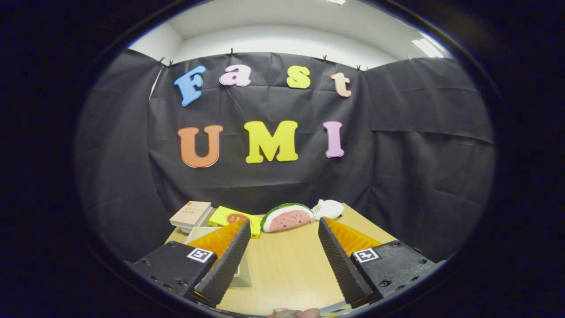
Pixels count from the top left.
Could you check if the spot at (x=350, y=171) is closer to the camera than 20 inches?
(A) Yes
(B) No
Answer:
B
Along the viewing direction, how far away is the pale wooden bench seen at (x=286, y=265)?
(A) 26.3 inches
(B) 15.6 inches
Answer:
B
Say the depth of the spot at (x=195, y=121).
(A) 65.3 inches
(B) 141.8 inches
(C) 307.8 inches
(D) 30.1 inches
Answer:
D
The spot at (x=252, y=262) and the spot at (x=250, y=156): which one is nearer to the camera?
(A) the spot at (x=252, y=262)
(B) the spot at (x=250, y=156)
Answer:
A
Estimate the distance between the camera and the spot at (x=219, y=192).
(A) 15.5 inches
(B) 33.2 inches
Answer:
B
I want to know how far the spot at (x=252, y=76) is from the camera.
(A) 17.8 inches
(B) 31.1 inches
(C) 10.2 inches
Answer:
B
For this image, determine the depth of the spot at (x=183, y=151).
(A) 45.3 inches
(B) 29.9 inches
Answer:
B
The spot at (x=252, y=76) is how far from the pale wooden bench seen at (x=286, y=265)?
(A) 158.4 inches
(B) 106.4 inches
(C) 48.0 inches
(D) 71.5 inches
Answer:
C
